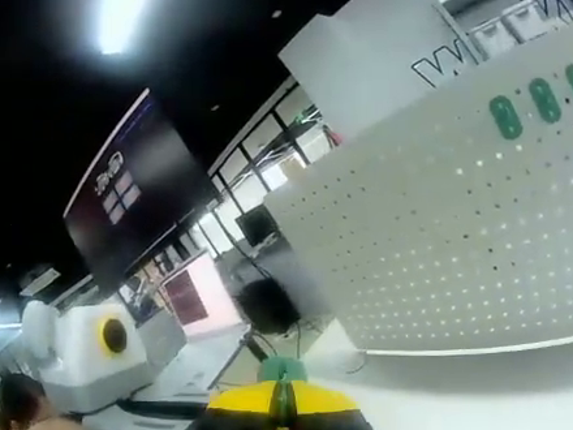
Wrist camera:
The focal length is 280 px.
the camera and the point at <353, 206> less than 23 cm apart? no
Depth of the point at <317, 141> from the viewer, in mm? 4019
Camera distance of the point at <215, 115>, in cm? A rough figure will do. 371
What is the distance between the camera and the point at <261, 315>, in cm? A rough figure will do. 271
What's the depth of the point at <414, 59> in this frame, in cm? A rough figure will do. 214
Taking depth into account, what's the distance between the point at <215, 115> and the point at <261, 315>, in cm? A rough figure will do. 279
